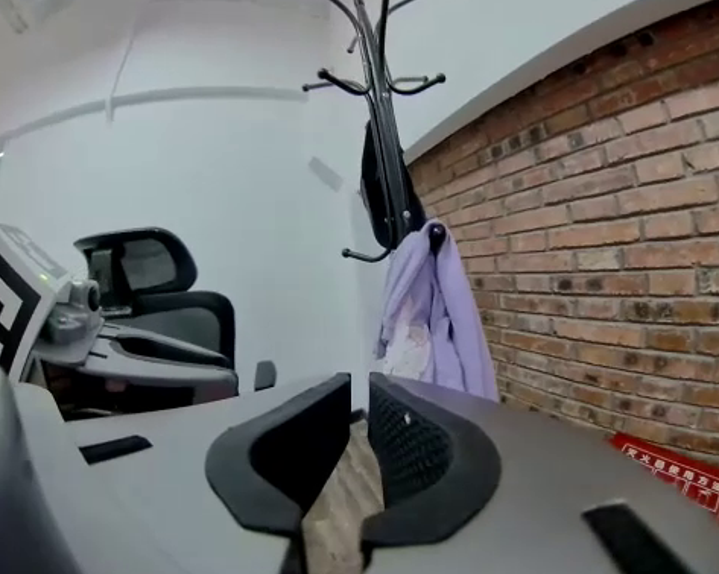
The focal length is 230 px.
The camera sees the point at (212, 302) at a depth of 48.1 cm.
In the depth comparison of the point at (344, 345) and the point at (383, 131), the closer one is the point at (383, 131).
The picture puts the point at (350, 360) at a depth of 130.2 cm.
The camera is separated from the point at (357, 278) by 121.5 cm.
